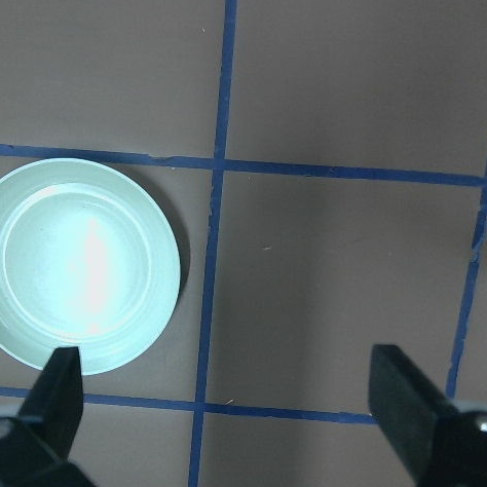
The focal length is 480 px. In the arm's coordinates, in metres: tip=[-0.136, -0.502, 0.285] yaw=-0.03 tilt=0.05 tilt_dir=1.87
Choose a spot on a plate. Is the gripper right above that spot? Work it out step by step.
Plate: at (71, 256)
Spot straight below the gripper: (214, 232)
Gap right in the picture ≈ -0.131 m
Gap up in the picture ≈ -0.019 m
Picture right, in the arm's axes = (cos(yaw), sin(yaw)) = (cos(-0.03), sin(-0.03)) = (1.000, -0.030)
Picture up, in the arm's axes = (-sin(yaw), cos(yaw)) = (0.030, 1.000)
Move = gap right × picture right + gap up × picture up = -0.131 × (1.000, -0.030) + (-0.019) × (0.030, 1.000) = (-0.132, -0.015) m
New position = tip + move = (-0.136, -0.502) + (-0.132, -0.015) = (-0.268, -0.517) m
Distance to move = √((-0.132)² + (-0.015)²) = 0.133 m
Lined up (within 0.02 m)? 0.133 ≥ 0.02, so no
